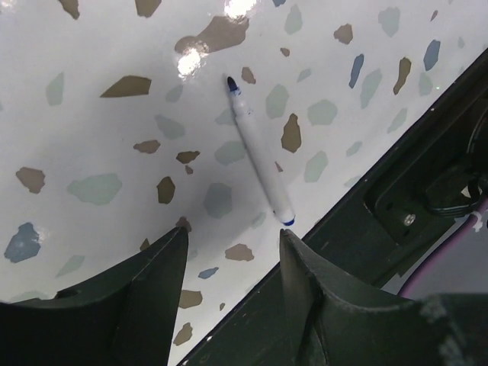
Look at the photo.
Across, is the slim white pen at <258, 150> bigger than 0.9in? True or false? False
